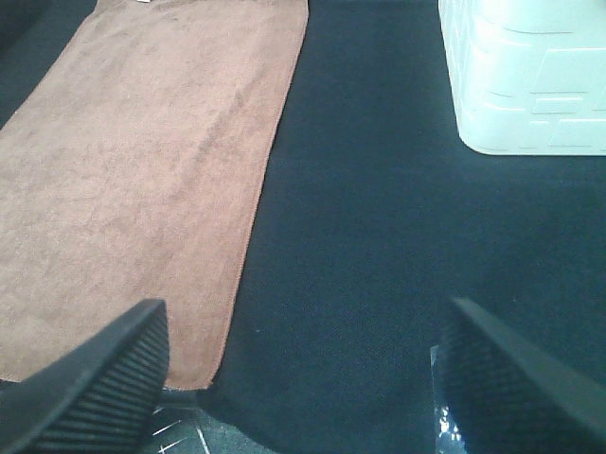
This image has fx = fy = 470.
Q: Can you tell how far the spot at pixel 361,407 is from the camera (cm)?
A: 33.6
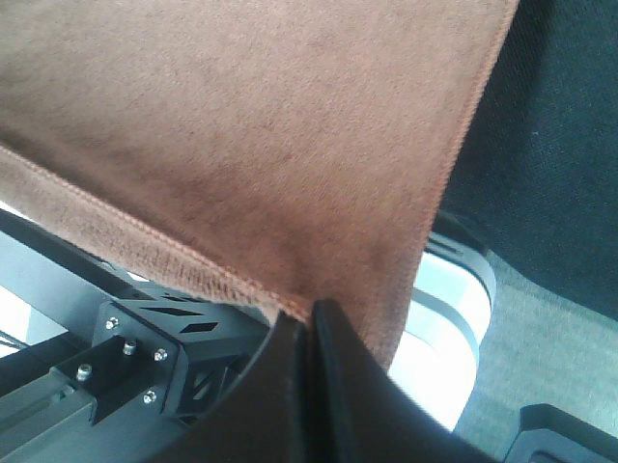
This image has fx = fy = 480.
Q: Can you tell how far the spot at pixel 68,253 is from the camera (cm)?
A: 49.8
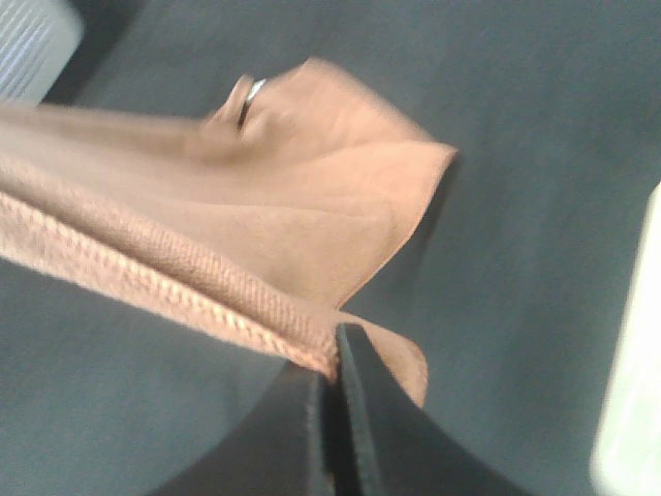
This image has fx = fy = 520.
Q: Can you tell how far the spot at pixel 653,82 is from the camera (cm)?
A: 52.7
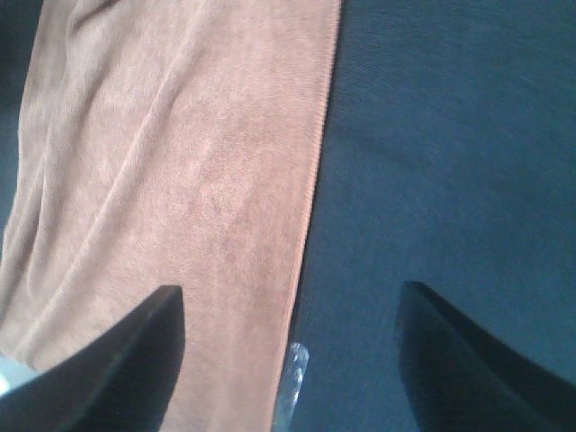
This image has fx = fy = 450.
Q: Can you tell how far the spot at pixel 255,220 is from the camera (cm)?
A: 31.3
